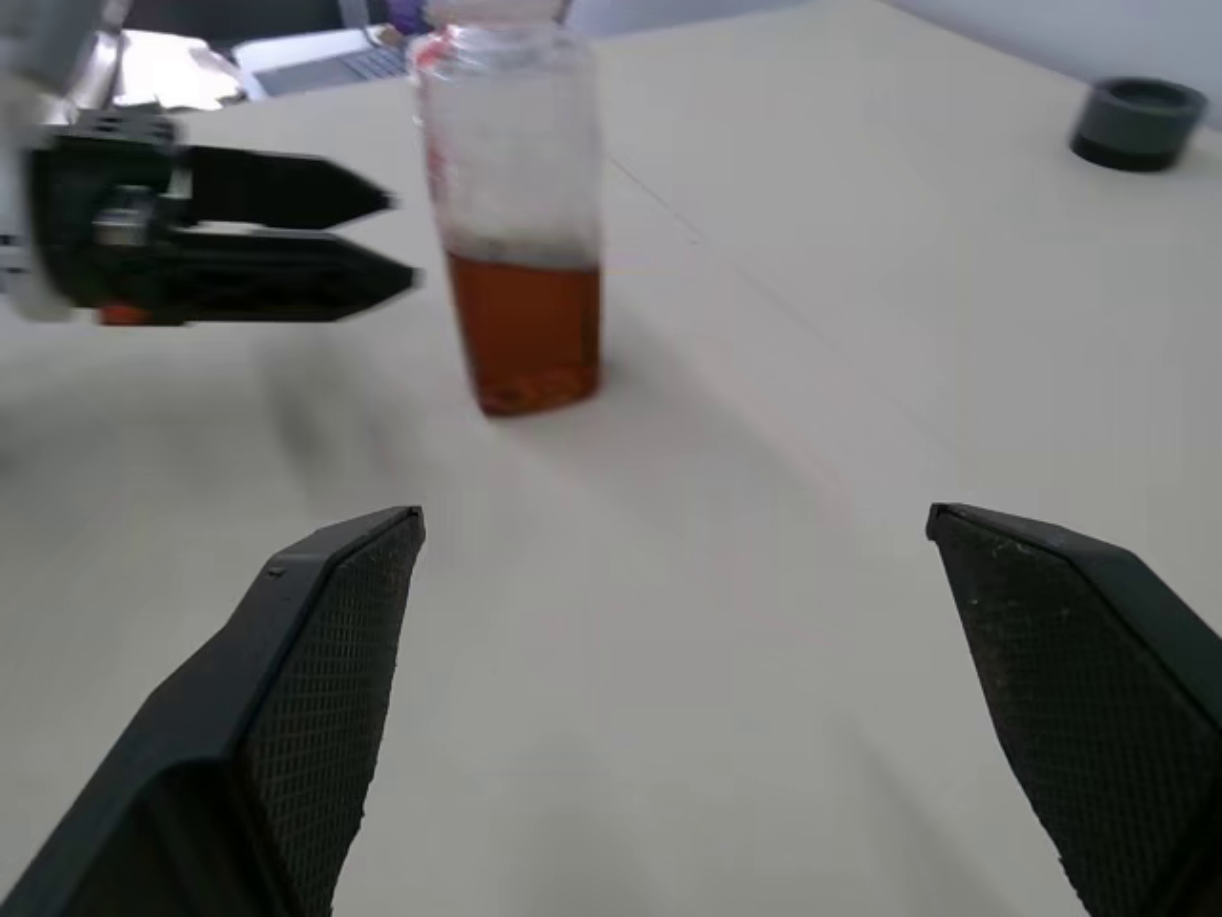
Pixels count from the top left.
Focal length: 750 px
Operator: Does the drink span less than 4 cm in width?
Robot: nope
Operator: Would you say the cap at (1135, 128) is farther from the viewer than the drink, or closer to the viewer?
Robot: farther
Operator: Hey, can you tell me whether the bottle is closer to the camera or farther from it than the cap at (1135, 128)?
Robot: closer
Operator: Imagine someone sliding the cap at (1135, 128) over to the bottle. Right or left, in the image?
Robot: left
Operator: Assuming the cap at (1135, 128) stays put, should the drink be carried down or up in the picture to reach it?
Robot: up
